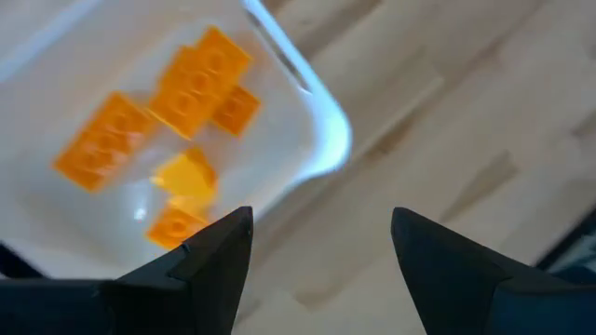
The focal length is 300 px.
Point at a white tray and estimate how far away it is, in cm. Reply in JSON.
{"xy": [75, 231], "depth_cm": 22.7}
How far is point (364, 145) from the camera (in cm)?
26.8
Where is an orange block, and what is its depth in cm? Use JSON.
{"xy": [121, 126], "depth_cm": 20.7}
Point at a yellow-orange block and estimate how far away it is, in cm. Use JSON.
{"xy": [177, 224], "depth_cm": 22.7}
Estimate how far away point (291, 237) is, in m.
0.270
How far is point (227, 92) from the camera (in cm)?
20.8
